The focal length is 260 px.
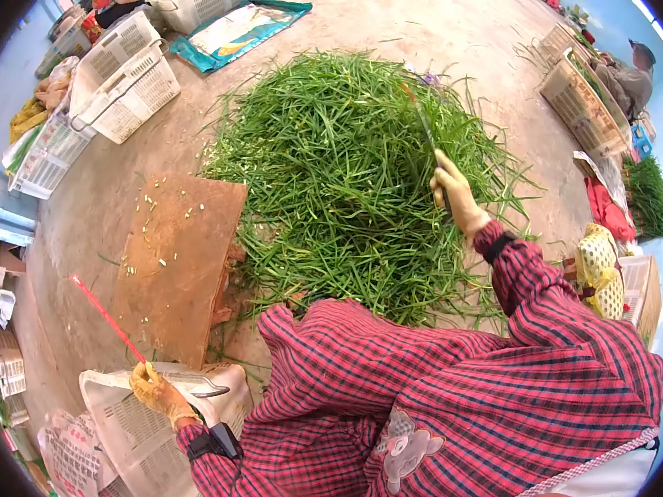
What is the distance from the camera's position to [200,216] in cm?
52.1

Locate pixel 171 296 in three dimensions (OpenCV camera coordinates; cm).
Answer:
(-36.7, 11.0, 49.6)

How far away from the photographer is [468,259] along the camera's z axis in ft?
2.593

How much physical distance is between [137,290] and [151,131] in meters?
0.915

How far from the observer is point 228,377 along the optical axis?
59.1cm

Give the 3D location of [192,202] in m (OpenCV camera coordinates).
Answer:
(-0.323, -0.105, 0.523)

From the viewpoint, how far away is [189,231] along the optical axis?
1.707 feet

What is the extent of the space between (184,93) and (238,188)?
2.921 ft

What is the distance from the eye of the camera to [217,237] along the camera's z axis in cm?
52.1

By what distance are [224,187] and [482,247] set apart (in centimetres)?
54.7

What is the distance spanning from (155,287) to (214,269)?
175mm

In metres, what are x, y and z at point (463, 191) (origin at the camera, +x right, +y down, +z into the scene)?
(0.240, -0.104, 0.410)

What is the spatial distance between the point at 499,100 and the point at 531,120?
306mm

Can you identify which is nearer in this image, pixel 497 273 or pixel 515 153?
pixel 497 273

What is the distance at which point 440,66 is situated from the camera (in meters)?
0.980

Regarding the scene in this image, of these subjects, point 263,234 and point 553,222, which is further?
point 553,222

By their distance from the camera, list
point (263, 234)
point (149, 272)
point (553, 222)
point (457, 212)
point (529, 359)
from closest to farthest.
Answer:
1. point (529, 359)
2. point (457, 212)
3. point (149, 272)
4. point (263, 234)
5. point (553, 222)

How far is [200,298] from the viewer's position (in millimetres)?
495

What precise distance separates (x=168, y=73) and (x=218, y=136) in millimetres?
468

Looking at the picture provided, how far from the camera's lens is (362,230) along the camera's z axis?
689 millimetres

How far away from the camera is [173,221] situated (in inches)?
20.66

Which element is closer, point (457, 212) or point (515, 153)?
point (457, 212)

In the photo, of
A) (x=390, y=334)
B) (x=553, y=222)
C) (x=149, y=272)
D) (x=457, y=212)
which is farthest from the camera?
(x=553, y=222)
